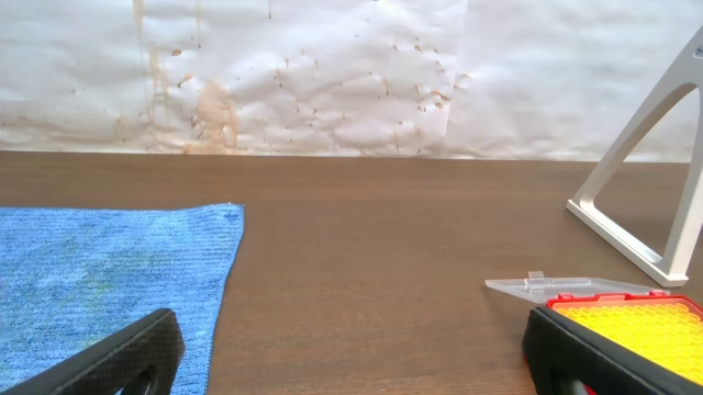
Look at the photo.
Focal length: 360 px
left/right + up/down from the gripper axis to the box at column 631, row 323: right: 211mm, down: 131mm
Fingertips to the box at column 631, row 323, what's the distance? ~287mm
